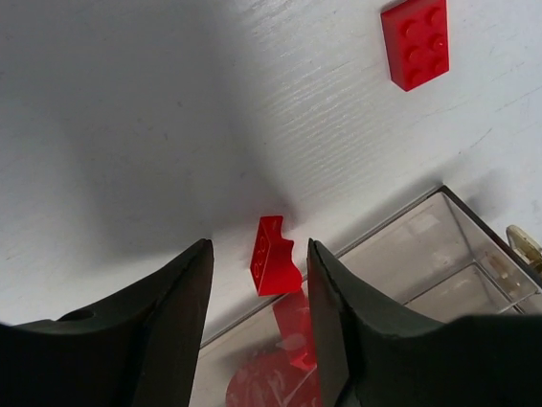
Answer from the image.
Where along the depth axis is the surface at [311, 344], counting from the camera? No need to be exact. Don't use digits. Seventeen centimetres
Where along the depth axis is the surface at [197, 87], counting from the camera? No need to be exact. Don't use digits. Eleven centimetres
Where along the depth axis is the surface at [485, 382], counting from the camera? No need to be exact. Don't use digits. Three centimetres
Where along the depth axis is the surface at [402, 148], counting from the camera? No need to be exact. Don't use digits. Fifteen centimetres
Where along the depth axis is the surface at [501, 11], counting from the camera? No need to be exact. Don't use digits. Twelve centimetres
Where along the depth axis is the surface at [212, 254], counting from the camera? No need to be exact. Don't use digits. Fifteen centimetres
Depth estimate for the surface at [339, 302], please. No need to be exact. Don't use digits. Nine centimetres
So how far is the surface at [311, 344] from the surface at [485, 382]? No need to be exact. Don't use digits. Fifteen centimetres
